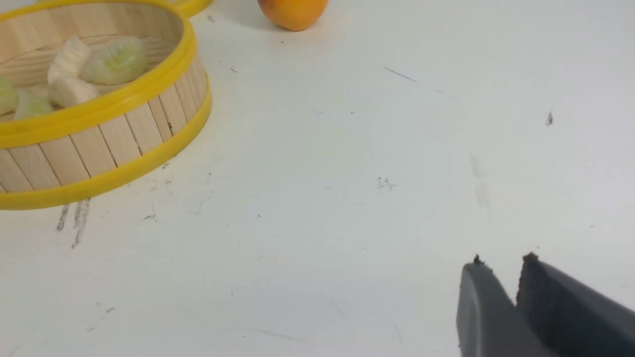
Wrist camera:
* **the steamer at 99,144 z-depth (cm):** 30.6
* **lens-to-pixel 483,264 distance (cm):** 26.0
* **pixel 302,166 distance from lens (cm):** 33.5
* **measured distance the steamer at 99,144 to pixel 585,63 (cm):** 41.4
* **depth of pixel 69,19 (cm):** 43.7
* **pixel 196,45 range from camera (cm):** 36.9
